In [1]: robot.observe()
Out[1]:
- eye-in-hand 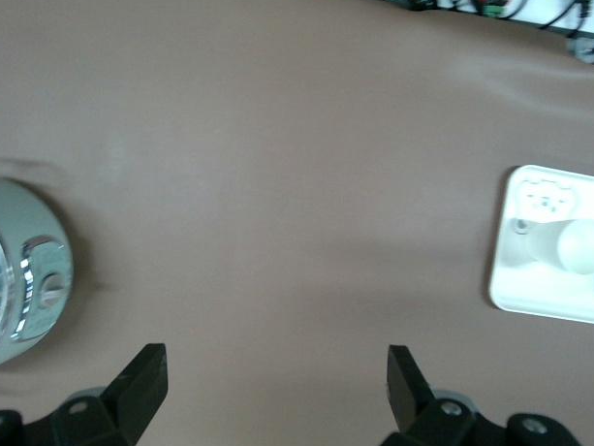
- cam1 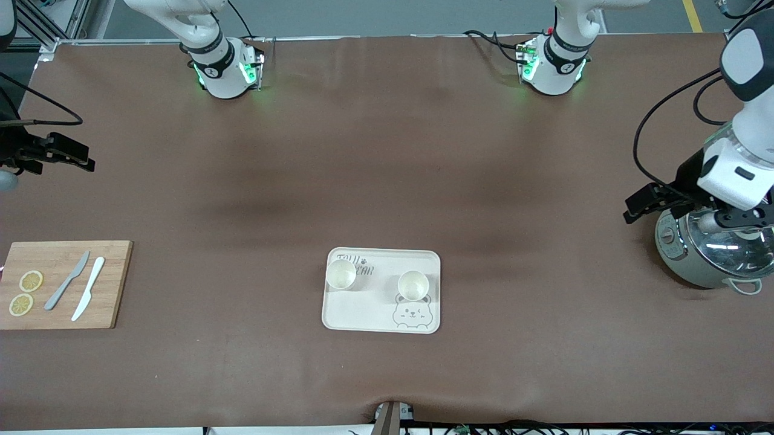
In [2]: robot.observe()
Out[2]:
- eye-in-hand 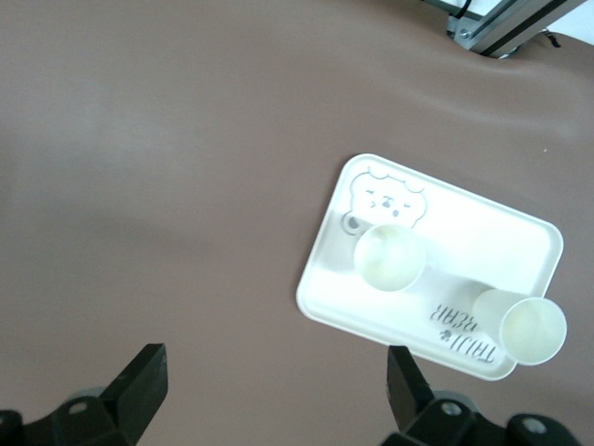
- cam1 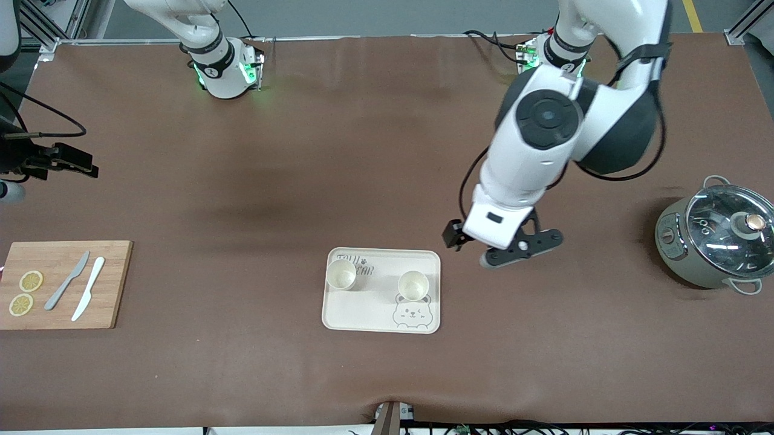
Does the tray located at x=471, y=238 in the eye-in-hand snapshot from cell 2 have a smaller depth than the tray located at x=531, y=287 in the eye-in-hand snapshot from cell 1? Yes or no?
Yes.

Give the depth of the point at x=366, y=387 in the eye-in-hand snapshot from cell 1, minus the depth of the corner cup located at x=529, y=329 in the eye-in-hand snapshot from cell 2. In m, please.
0.105 m.

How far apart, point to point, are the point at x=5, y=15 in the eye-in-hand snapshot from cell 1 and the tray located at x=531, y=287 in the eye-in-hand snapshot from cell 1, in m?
0.842 m.

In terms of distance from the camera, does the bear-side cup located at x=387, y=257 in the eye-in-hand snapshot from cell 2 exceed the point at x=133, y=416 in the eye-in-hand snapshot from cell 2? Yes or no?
Yes.

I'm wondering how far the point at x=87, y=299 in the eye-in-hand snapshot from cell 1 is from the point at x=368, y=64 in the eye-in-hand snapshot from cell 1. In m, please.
0.521 m.

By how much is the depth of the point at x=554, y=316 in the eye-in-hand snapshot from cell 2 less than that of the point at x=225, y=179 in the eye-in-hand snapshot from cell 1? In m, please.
0.108 m.

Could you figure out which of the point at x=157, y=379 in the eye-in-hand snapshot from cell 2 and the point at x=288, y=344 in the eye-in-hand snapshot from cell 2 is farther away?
The point at x=288, y=344 in the eye-in-hand snapshot from cell 2.

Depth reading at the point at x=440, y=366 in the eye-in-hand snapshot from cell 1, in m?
0.564 m.

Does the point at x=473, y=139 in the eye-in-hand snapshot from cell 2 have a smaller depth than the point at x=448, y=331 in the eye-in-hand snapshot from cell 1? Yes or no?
Yes.

